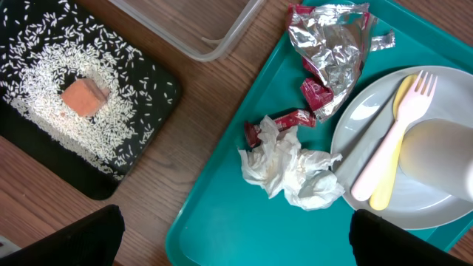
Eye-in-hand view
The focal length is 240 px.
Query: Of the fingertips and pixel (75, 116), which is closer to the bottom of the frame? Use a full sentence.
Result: The fingertips are closer to the bottom edge than pixel (75, 116).
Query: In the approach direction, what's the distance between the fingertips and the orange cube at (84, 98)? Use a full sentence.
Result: The along-axis distance from the fingertips to the orange cube at (84, 98) works out to 20.1 cm.
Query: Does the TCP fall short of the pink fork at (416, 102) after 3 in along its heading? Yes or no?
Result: yes
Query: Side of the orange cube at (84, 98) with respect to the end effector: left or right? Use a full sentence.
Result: Compared with the jaws, the orange cube at (84, 98) is off to the left.
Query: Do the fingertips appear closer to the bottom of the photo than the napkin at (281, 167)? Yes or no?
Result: Yes.
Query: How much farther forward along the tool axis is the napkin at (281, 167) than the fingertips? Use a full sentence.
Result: In the gripper's forward direction, the gap from the tips to the napkin at (281, 167) measures 13.9 cm.
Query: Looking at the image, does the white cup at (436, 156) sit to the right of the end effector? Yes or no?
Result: yes
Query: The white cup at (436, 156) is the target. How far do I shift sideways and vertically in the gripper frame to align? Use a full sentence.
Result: The in-plane displacement from the gripper axis to the white cup at (436, 156) amounts to 19.2 cm to the right and 4.8 cm down.
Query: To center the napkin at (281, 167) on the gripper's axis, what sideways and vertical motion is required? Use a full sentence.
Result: The alignment correction needed for the napkin at (281, 167) in the tool frame is 4.7 cm to the right and 7.0 cm down.
